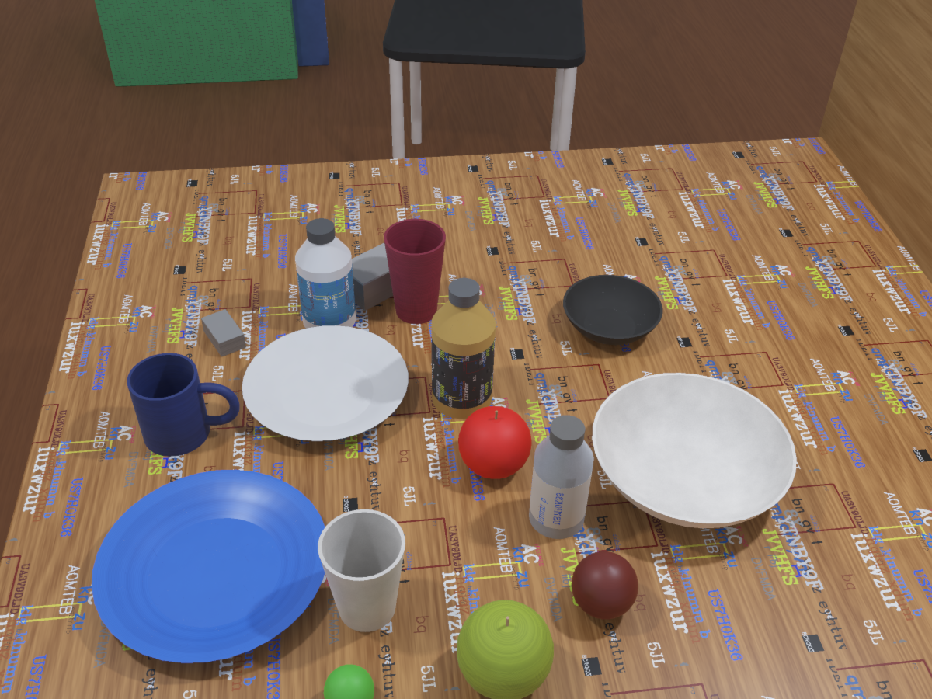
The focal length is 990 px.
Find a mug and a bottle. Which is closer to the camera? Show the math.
Mug: at (178, 412), depth ≈ 95.0 cm
Bottle: at (561, 479), depth ≈ 86.2 cm
Depths: 86.2 < 95.0
Closer to the camera: bottle
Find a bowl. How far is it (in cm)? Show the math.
Pixel: (693, 450)
Opposite edges: (595, 418), (791, 483)
Size in pixels = √((791 - 595)² + (483 - 418)²) = 206 px
Physical size ≈ 19.1 cm
Depth = focal length × physical size / size in pixels = 990 × 19.1 / 206 = 91.8 cm
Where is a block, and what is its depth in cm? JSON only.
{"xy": [224, 332], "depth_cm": 109.2}
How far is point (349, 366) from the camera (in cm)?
108.0
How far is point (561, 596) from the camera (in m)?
0.87
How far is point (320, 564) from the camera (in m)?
0.87
